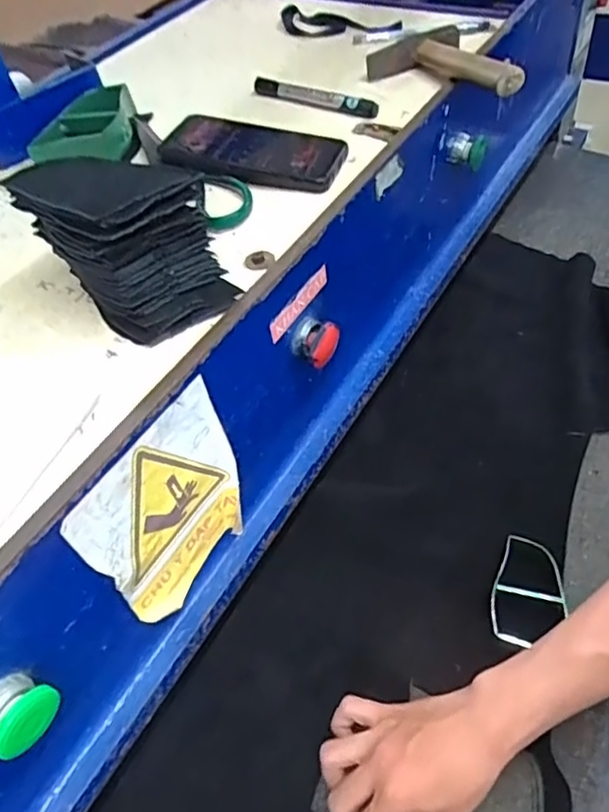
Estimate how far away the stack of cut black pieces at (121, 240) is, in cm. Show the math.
Edges: (68, 158), (157, 344)
Real size across the view ~ 13.9 cm
Size in pixels = sqrt((157 - 68)**2 + (344 - 158)**2) = 206 px
Focal length ~ 600 px
Depth = focal length * real size / size in pixels = 600 * 13.9 / 206 = 40.5 cm
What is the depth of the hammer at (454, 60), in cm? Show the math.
Edges: (367, 55), (525, 75)
Real size across the view ~ 16.0 cm
Size in pixels = sqrt((525 - 367)**2 + (75 - 55)**2) = 159 px
Depth = focal length * real size / size in pixels = 600 * 16.0 / 159 = 60.4 cm
